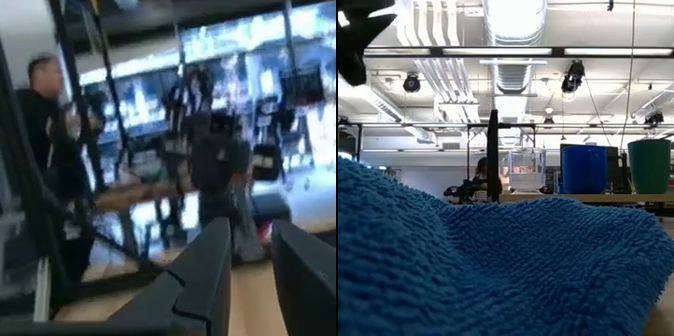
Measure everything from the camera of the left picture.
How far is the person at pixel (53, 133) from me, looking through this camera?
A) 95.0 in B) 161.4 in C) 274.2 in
A
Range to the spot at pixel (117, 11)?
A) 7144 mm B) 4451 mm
B
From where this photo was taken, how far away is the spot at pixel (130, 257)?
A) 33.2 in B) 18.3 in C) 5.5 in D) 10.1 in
A
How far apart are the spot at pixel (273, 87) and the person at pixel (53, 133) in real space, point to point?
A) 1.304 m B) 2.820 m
B
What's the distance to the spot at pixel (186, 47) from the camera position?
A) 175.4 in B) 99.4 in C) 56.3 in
A
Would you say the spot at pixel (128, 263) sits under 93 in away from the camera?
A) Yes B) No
A
